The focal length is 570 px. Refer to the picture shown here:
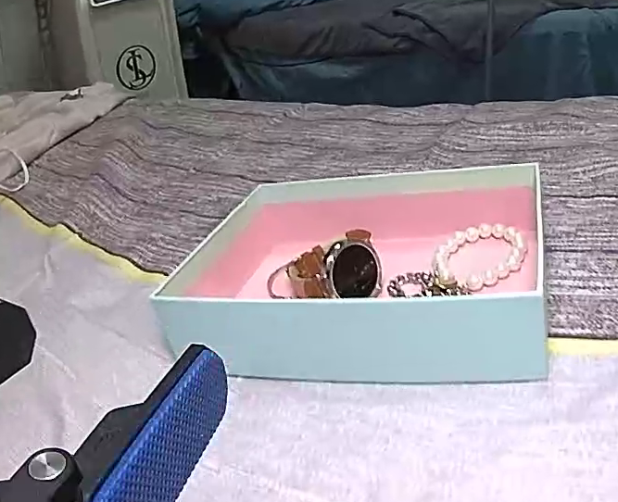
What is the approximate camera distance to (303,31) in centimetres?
145.4

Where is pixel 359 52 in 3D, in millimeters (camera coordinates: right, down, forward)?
(104, -451, 1242)

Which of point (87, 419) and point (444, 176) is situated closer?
point (87, 419)

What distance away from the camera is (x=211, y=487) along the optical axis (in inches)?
9.13

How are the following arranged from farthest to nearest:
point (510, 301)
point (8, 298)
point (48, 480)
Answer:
point (8, 298), point (510, 301), point (48, 480)

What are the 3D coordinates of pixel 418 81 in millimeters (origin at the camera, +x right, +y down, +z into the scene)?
(216, -343, 1103)

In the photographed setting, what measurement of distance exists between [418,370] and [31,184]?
0.540 m

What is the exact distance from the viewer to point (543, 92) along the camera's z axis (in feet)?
3.249

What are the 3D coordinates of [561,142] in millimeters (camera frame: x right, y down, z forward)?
(221, -95, 458)

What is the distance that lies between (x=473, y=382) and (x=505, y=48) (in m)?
0.888

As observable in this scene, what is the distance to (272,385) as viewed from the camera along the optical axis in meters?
0.285

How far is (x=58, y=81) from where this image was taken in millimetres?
1657

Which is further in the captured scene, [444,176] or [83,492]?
[444,176]

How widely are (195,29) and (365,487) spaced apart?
6.333 ft

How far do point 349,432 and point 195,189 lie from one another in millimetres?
349

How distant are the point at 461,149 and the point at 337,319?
307 mm

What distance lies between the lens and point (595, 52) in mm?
977

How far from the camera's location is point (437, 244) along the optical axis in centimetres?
37.1

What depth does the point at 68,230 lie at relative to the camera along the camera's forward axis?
48.4cm

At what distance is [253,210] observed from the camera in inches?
15.74

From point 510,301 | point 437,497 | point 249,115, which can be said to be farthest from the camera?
point 249,115

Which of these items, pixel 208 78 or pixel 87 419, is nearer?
pixel 87 419

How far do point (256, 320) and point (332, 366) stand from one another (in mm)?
42
